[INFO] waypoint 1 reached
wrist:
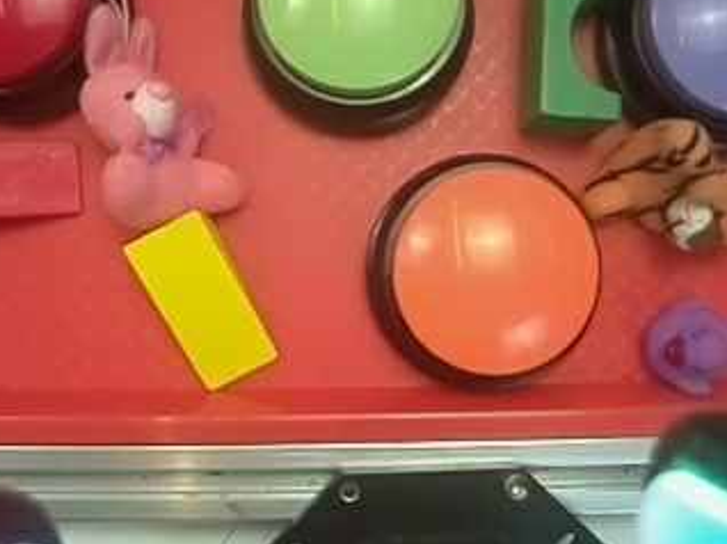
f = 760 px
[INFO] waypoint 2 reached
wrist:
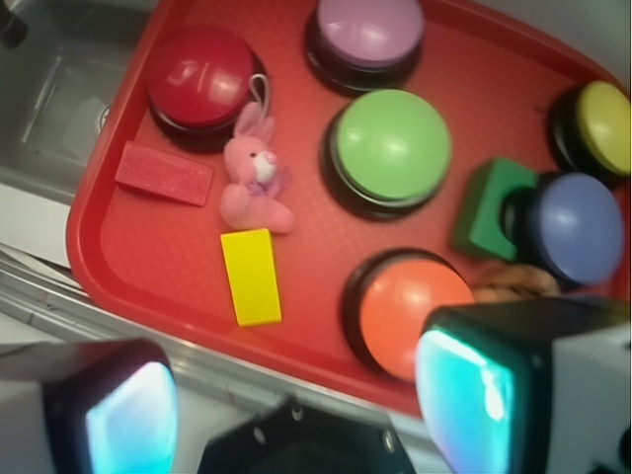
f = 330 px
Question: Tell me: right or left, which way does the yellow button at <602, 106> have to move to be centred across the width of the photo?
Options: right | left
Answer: left

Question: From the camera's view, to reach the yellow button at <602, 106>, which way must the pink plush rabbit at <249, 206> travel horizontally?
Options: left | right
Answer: right

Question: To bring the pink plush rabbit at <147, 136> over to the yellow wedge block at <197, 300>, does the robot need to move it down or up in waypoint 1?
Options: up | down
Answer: down

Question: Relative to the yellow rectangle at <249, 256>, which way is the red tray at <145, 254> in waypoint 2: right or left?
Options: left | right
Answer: left

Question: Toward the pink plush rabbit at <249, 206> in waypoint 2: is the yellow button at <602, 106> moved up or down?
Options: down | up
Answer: down

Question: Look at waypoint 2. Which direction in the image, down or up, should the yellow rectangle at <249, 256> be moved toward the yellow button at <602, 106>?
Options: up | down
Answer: up

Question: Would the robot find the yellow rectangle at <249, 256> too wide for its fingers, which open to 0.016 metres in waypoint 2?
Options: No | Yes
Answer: Yes

